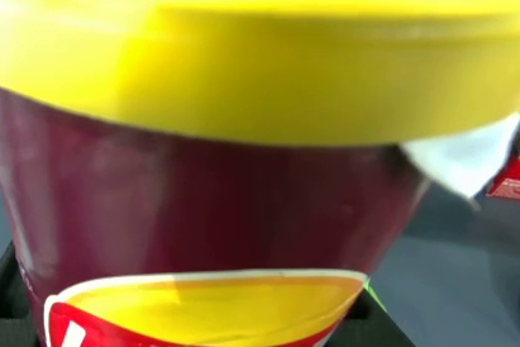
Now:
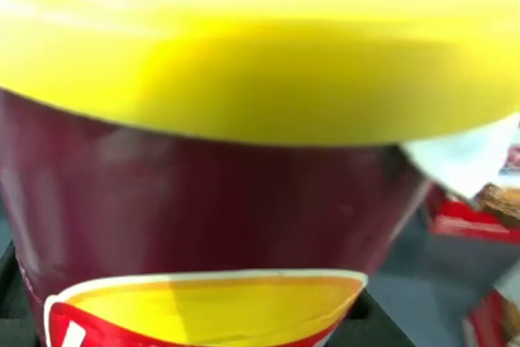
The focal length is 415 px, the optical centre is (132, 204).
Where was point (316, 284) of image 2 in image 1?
on the gripper
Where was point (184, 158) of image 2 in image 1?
on the gripper
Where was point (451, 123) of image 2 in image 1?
on the gripper
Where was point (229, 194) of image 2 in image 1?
on the gripper
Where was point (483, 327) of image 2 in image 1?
out of view
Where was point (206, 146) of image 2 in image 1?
on the gripper
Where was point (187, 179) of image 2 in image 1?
on the gripper
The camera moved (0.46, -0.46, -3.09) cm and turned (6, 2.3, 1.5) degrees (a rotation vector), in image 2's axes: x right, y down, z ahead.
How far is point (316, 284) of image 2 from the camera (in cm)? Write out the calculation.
Match in image 1: it moves with the camera, so can't triangulate
Estimated depth ≈ 5.6 cm
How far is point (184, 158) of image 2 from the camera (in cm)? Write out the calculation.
Match in image 1: it moves with the camera, so can't triangulate
Estimated depth ≈ 4.2 cm
